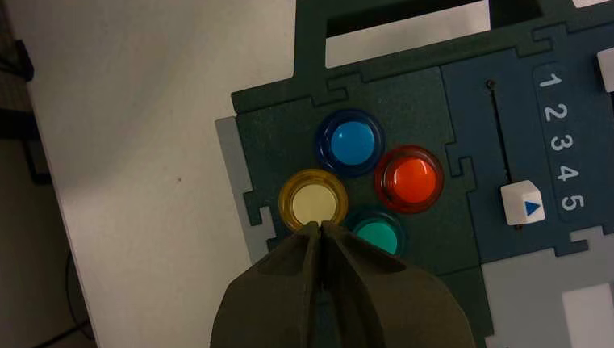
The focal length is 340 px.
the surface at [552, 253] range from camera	6.7in.
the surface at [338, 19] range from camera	6.4in.
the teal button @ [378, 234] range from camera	6.2in.
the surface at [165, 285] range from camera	10.1in.
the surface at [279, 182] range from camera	6.5in.
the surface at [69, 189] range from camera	9.8in.
